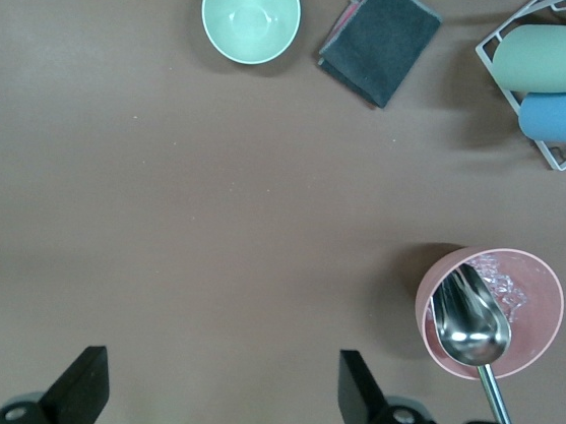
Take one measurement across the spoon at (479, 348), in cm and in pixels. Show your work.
True size ≈ 8.3 cm
Opposite edges: (458, 361), (511, 332)
Apparent size = √((511 − 458)² + (361 − 332)²) = 60 px
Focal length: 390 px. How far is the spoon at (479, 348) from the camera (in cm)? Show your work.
Depth = focal length × true size ÷ apparent size = 390 × 8.3 ÷ 60 = 54.0 cm
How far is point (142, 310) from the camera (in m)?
0.618
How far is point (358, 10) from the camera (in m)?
0.518
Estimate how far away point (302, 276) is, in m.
0.613
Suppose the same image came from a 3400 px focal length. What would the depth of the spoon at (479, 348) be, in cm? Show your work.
Depth = focal length × true size ÷ apparent size = 3400 × 8.3 ÷ 60 = 470.3 cm
